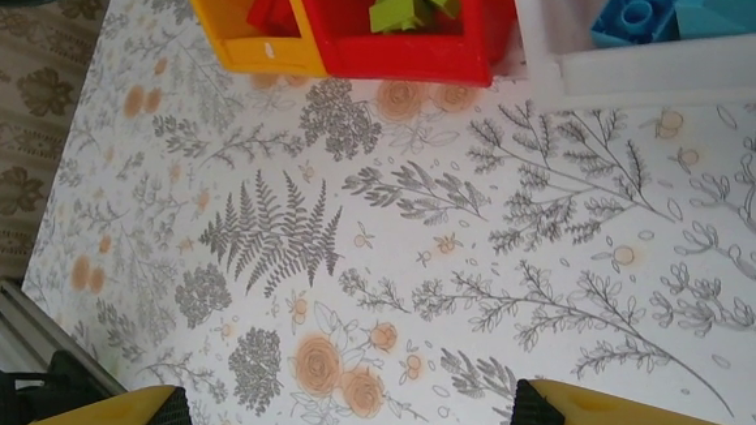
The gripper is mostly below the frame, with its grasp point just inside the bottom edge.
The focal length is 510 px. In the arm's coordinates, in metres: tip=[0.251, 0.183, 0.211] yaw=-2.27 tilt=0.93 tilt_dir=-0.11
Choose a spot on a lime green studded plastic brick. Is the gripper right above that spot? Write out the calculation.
Lime green studded plastic brick: at (403, 11)
Spot straight below the gripper: (595, 375)
Error right in the image ≈ -0.071 m
Error up in the image ≈ 0.218 m
Image right, in the arm's axes = (cos(yaw), sin(yaw)) = (cos(-2.27), sin(-2.27)) = (-0.644, -0.765)
Image up, in the arm's axes = (-sin(yaw), cos(yaw)) = (0.765, -0.644)
Move = error right * image right + error up * image up = -0.071 * (-0.644, -0.765) + 0.218 * (0.765, -0.644) = (0.212, -0.086) m
Target = tip + move = (0.251, 0.183) + (0.212, -0.086) = (0.463, 0.097) m
Distance to move = sqrt(0.212^2 + (-0.086)^2) = 0.229 m
Lined up (within 0.02 m)? 0.229 >= 0.02, so no
